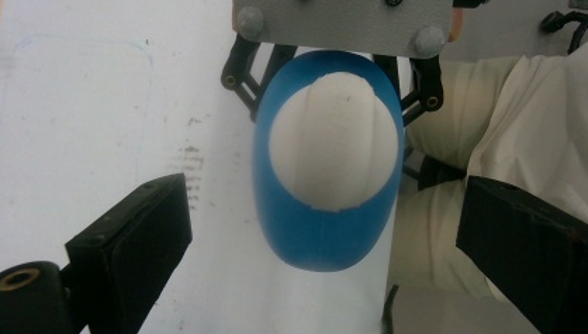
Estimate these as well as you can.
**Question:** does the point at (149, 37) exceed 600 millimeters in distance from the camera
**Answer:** Nope.

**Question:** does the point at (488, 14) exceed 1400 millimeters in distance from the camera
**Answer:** Nope.

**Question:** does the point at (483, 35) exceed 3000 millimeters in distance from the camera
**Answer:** Nope.

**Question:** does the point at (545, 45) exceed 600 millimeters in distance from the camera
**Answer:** Yep.

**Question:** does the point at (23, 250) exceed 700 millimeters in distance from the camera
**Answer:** Nope.

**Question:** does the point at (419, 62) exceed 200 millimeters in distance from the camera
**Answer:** Nope.

